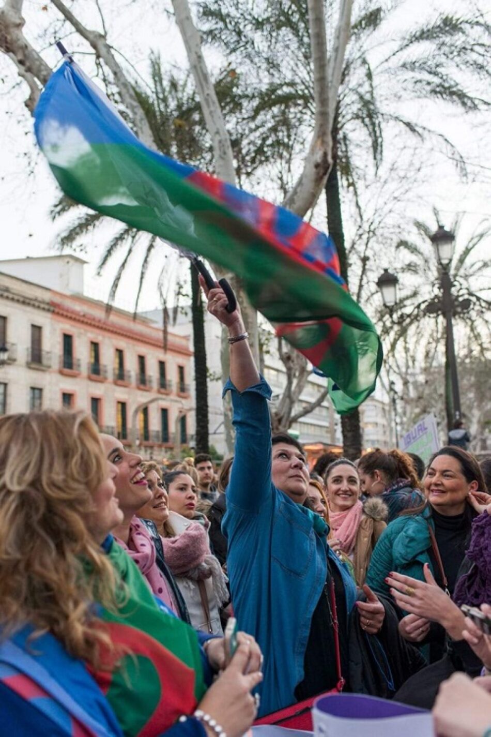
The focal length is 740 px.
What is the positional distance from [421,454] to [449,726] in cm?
928

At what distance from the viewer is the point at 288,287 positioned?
3766 millimetres

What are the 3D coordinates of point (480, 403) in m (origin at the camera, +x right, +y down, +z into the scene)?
(15.44, 2.28, 48.72)

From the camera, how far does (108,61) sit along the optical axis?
9492mm

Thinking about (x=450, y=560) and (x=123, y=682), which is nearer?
(x=123, y=682)

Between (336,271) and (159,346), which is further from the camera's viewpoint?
(159,346)

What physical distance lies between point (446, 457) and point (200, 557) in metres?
1.56

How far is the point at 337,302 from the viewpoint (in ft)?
12.4

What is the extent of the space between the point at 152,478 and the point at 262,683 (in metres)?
1.75

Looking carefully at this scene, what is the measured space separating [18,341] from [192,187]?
3840 centimetres

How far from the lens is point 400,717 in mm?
1541

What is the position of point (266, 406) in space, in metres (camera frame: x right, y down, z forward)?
(0.08, 0.15, 2.95)

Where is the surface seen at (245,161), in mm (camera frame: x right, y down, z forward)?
(6, -4549, 16266)

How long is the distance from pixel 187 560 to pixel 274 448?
3.87 feet

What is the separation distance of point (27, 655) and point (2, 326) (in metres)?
39.4

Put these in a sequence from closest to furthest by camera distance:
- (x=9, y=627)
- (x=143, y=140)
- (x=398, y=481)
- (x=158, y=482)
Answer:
(x=9, y=627), (x=158, y=482), (x=398, y=481), (x=143, y=140)

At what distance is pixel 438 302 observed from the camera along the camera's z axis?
52.1 ft

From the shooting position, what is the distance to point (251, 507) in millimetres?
2990

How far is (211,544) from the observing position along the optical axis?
5.66m

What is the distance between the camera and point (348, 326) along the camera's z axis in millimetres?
3898

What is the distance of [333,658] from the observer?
2953mm

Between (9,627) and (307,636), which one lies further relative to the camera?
(307,636)

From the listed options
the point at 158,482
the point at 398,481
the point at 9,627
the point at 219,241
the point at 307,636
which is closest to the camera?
the point at 9,627
